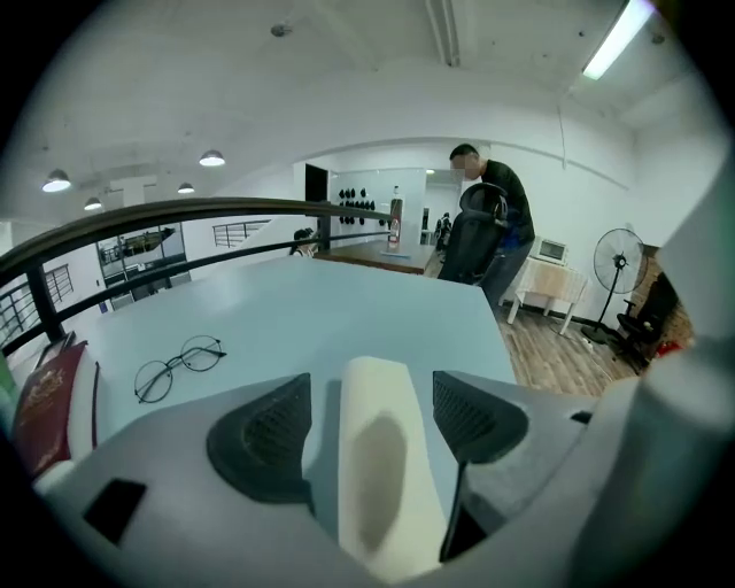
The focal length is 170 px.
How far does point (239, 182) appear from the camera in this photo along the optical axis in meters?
3.24

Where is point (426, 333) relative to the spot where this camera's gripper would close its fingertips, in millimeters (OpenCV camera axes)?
(83, 17, 155)

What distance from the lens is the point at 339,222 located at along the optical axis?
430.8cm

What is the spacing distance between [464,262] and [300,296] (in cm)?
80.9

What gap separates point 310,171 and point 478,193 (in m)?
3.90

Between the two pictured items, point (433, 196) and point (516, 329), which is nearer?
point (516, 329)

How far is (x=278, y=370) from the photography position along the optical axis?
0.576ft

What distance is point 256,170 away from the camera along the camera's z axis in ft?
9.52

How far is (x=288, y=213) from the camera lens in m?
0.81

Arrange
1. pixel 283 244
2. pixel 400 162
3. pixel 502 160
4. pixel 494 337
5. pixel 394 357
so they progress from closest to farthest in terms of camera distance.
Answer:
pixel 394 357 → pixel 494 337 → pixel 283 244 → pixel 502 160 → pixel 400 162

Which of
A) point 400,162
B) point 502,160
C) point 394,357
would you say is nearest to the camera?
point 394,357

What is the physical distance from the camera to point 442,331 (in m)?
0.27

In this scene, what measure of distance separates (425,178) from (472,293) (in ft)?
13.19

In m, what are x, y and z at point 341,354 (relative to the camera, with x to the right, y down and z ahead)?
(-0.036, 0.083, 0.213)

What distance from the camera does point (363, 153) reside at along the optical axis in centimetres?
332.5

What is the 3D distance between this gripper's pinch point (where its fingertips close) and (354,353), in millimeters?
115

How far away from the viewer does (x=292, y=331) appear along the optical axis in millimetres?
249

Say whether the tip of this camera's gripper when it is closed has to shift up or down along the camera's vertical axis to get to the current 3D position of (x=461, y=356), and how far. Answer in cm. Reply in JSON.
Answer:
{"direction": "down", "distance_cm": 4.0}

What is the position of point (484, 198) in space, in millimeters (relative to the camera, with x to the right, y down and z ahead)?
(539, -433, 675)

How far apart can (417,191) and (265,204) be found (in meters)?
3.79

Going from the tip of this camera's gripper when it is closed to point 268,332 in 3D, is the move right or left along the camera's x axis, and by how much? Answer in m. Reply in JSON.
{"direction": "left", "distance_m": 0.164}

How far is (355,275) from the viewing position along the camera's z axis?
528mm

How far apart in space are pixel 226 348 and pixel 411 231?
4.25m

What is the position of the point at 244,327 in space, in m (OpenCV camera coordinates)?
(-0.204, 0.062, 0.241)

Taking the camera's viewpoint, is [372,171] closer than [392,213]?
No

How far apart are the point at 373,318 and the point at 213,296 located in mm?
388

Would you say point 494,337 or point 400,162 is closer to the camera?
point 494,337
